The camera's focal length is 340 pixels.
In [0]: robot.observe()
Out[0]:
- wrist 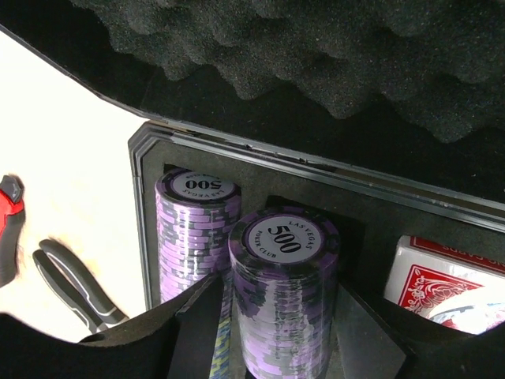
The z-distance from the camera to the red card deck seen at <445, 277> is 10.7 centimetres.
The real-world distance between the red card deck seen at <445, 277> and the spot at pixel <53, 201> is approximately 30.1 centimetres.
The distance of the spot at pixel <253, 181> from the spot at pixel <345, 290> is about 5.4 centimetres.
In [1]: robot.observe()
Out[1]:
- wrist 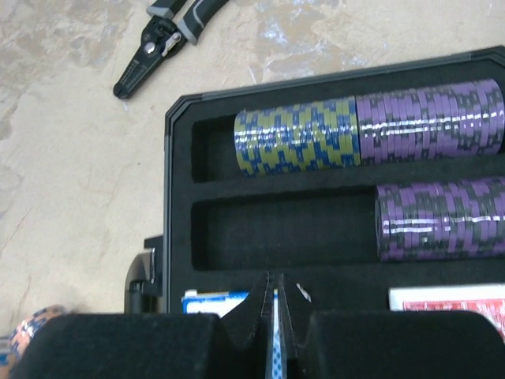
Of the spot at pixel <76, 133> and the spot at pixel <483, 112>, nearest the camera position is the spot at pixel <483, 112>.
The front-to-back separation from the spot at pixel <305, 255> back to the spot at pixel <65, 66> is 12.9 centimetres.
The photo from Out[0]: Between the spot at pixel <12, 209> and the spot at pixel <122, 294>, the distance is 12.2 centimetres.
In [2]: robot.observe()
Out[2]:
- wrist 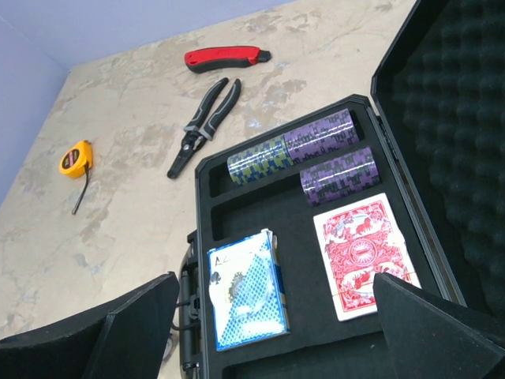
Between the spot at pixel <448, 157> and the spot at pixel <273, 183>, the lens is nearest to the spot at pixel <448, 157>.
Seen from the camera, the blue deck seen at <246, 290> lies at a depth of 29.2 centimetres.
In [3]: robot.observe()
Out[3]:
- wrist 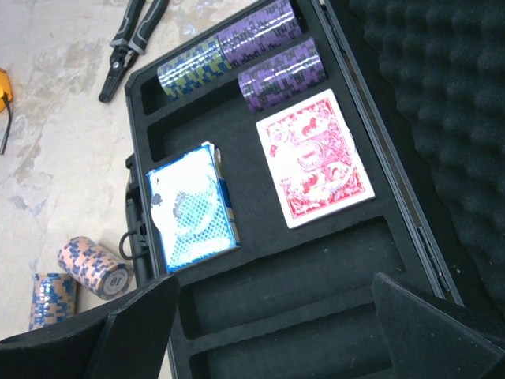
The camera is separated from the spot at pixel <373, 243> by 24.4 centimetres.
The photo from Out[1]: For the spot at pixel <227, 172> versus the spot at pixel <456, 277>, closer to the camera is the spot at pixel <456, 277>.
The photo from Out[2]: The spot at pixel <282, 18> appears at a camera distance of 54.8 centimetres.
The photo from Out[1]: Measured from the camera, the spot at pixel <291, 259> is 20.4 centimetres away.
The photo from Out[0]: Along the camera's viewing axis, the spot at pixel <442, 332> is 7.2 centimetres out.
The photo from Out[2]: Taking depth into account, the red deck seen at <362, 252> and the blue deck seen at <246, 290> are 10.2 centimetres apart.
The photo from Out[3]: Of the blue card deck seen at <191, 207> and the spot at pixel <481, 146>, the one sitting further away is the blue card deck seen at <191, 207>.
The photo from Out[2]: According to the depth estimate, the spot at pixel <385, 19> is 44.4 centimetres from the camera.
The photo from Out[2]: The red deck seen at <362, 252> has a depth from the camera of 26.3 centimetres.
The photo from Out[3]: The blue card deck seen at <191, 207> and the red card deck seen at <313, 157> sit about 10.4 centimetres from each other.
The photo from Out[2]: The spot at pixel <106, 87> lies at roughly 71.5 centimetres from the camera.
